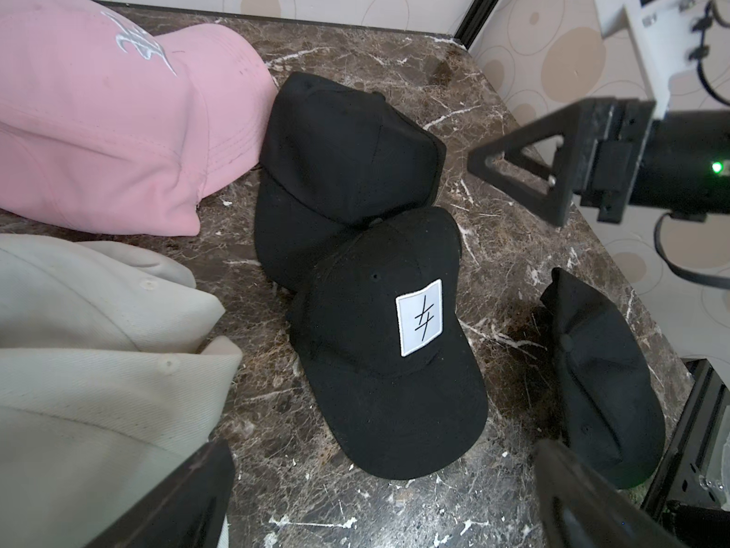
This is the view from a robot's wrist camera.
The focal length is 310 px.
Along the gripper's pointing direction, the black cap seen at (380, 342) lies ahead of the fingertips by 13.5cm.
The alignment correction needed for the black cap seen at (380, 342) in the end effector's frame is 0.1cm left and 6.4cm down.
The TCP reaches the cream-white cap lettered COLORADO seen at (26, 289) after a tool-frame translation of 16.3cm left, 1.9cm up and 6.4cm forward.
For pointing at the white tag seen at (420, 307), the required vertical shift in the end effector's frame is down.
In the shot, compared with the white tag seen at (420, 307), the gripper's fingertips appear lower.
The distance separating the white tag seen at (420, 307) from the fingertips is 16.3cm.
